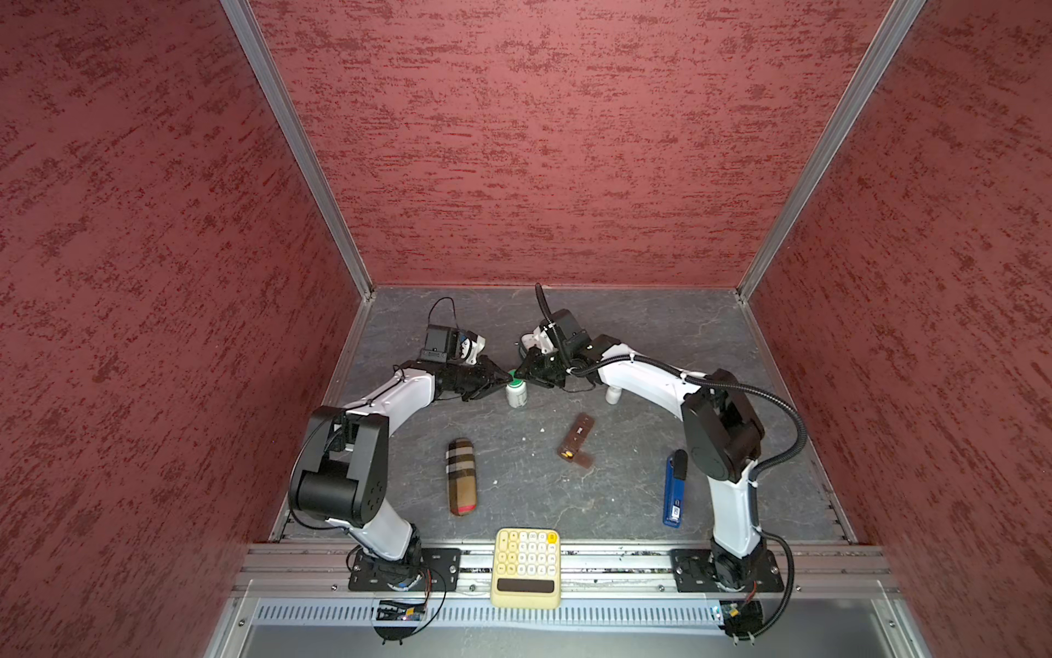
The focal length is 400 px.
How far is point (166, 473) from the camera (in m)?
0.606
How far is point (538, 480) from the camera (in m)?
0.872
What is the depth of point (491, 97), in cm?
83.0
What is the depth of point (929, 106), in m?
0.685
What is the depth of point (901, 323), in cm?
73.5
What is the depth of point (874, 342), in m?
0.797
